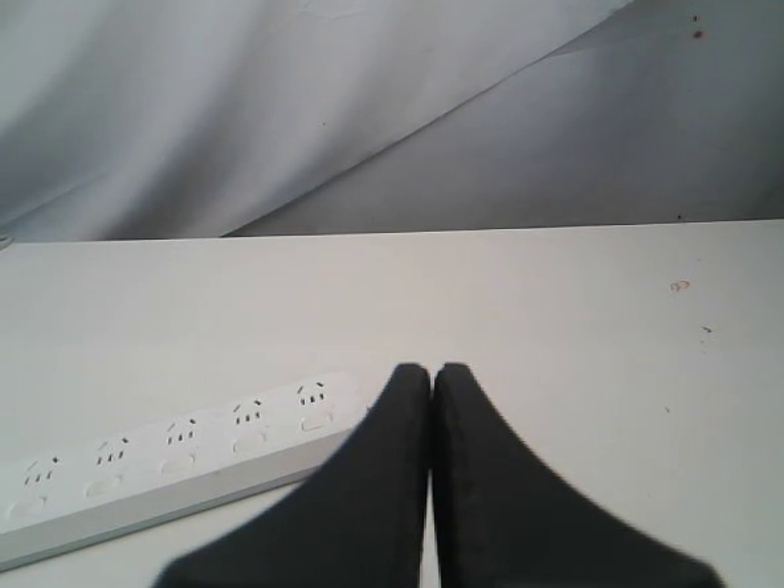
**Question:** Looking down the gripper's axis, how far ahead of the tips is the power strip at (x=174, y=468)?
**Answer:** About 228 mm

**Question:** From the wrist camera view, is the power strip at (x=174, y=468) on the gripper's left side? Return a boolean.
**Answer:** True

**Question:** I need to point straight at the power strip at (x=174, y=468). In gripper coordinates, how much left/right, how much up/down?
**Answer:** Left by 149 mm, down by 181 mm

